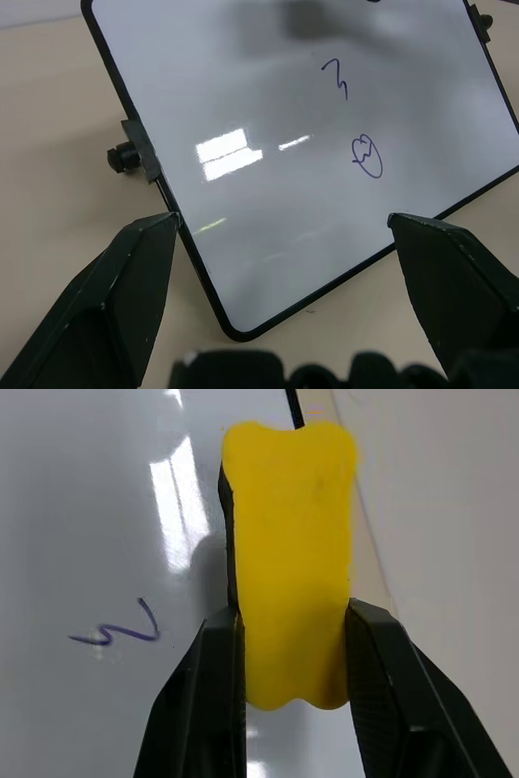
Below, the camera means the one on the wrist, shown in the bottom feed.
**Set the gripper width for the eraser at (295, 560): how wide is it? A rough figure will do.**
The eraser at (295, 560) has a width of 26 millimetres.

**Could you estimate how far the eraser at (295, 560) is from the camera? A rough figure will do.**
The camera sees the eraser at (295, 560) at a depth of 93 millimetres.

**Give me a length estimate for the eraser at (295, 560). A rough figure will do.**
The longest measurement of the eraser at (295, 560) is around 62 millimetres.

